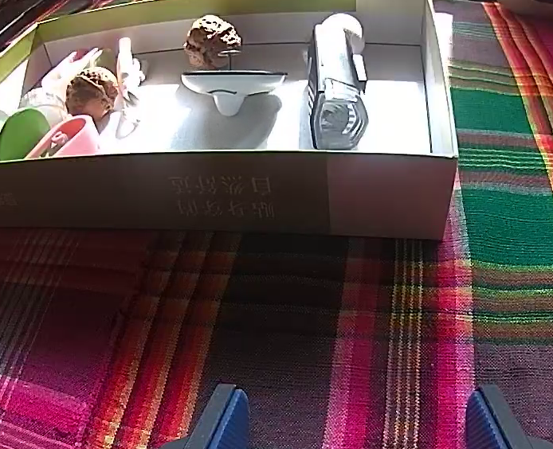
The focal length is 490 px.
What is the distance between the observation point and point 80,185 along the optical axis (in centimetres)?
16.3

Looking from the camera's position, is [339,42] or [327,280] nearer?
[327,280]

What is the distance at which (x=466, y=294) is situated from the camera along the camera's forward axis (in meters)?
0.14

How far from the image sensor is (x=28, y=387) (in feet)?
0.45

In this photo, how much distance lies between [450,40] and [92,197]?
8.41 inches

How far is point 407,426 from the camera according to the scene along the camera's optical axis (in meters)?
0.12

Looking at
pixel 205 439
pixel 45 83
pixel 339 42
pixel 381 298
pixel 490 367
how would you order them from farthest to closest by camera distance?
pixel 45 83 > pixel 339 42 > pixel 381 298 > pixel 490 367 > pixel 205 439

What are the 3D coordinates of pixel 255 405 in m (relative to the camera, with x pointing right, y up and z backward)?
(-0.007, -0.048, -0.126)

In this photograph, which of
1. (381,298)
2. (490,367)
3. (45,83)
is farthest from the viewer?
(45,83)

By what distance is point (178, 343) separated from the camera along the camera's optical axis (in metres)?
0.14

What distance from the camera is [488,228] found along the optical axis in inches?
6.17

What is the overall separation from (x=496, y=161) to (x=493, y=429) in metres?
0.12

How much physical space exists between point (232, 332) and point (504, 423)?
0.272 feet

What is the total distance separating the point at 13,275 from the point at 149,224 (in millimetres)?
61

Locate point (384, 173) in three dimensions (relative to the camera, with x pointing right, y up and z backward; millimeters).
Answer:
(31, 15, -140)

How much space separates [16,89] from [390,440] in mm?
284

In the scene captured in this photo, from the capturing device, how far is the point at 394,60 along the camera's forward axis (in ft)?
0.79

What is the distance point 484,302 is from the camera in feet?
0.45

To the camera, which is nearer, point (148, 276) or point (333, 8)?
point (148, 276)

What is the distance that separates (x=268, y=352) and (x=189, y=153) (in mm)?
63

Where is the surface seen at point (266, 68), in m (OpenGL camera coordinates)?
(-0.007, 0.082, -0.248)

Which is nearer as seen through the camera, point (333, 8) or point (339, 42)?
point (339, 42)

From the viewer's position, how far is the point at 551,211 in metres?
0.16
